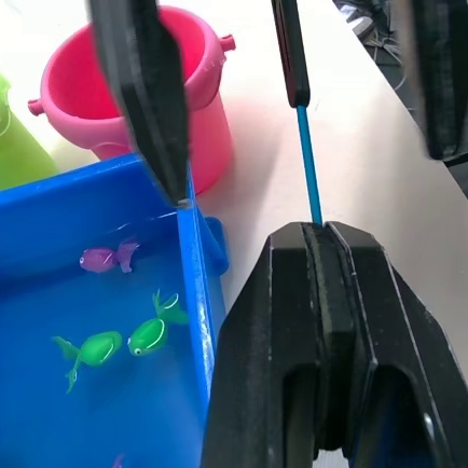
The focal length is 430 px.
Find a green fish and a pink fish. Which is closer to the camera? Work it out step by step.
Green fish: at (150, 336), depth ≈ 23.7 cm
Pink fish: at (97, 259), depth ≈ 26.9 cm
Comparison: 23.7 < 26.9
Answer: green fish
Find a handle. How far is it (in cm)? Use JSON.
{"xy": [287, 18], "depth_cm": 9.0}
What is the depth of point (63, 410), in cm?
23.5
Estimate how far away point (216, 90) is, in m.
0.288
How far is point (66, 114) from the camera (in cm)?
25.5
